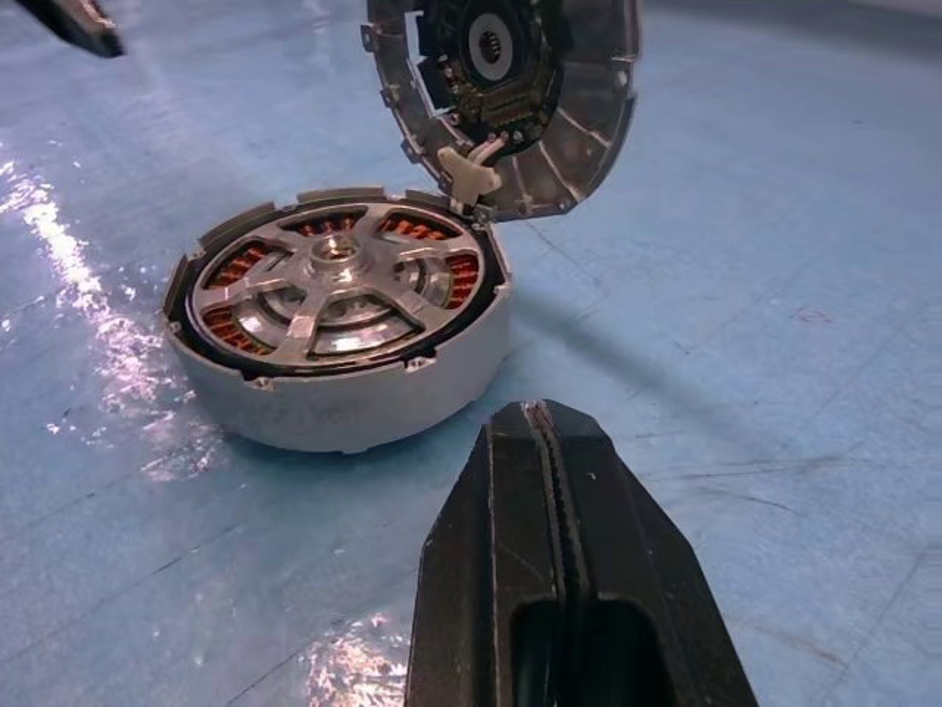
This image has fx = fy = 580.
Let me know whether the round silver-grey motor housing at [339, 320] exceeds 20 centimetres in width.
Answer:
no
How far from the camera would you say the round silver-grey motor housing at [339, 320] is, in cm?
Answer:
Around 15.5 centimetres.
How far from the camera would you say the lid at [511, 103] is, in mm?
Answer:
I'd estimate 160 millimetres.
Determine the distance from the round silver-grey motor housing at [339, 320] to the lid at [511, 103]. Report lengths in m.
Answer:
0.077 metres
